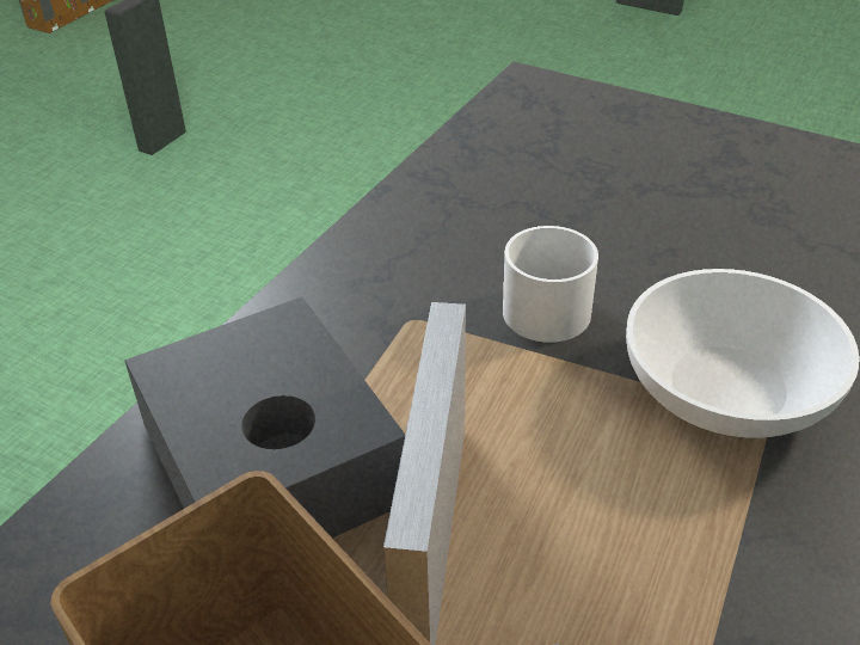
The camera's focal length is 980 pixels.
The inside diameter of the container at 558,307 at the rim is 0.070 meters.
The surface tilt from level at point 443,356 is 0°.
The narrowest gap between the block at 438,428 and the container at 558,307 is 0.118 meters.
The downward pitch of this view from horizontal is 41°.
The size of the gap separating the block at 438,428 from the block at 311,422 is 0.008 meters.
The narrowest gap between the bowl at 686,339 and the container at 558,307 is 0.042 meters.
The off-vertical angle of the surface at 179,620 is 0°.
